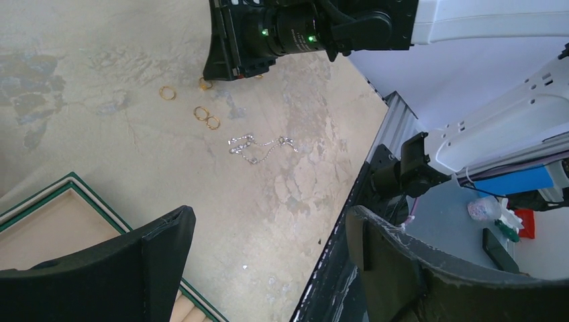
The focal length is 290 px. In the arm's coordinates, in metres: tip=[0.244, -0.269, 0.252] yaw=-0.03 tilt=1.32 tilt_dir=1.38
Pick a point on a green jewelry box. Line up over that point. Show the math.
Green jewelry box: pixel (44, 231)
Going straight down, the gripper lands at: (170, 261)
Gap right in the image ≈ -0.115 m
Gap up in the image ≈ 0.013 m
Image right, in the arm's axes = (cos(yaw), sin(yaw)) = (cos(-0.03), sin(-0.03)) = (1.000, -0.030)
Image up, in the arm's axes = (-sin(yaw), cos(yaw)) = (0.030, 1.000)
Move = gap right * image right + gap up * image up = -0.115 * (1.000, -0.030) + 0.013 * (0.030, 1.000) = (-0.115, 0.016) m
New position = tip + move = (0.244, -0.269) + (-0.115, 0.016) = (0.129, -0.253) m
Length of the move = sqrt((-0.115)^2 + 0.016^2) = 0.116 m
Lined up to begin with (within 0.02 m)? 0.116 >= 0.02, so no
